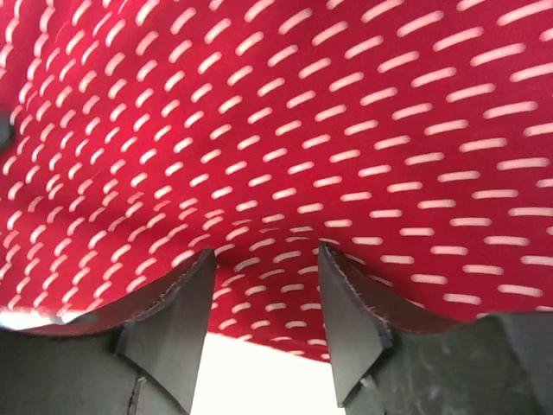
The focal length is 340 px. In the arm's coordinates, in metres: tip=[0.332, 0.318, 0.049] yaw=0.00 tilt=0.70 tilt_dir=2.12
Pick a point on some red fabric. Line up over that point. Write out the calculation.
Red fabric: at (346, 130)
Spot straight below the gripper: (266, 254)
Offset right in the picture ~ 0.032 m
Offset up in the picture ~ 0.053 m
Picture right, in the arm's axes = (cos(yaw), sin(yaw)) = (cos(0.00), sin(0.00)) = (1.000, 0.000)
Picture up, in the arm's axes = (-sin(yaw), cos(yaw)) = (0.000, 1.000)
Move = offset right * picture right + offset up * picture up = 0.032 * (1.000, 0.000) + 0.053 * (0.000, 1.000) = (0.032, 0.053) m
Goal = tip + move = (0.332, 0.318) + (0.032, 0.053) = (0.364, 0.371) m
Distance to move = sqrt(0.032**2 + 0.053**2) = 0.062 m
Lined up before the move (within 0.02 m)? 0.062 >= 0.02, so no
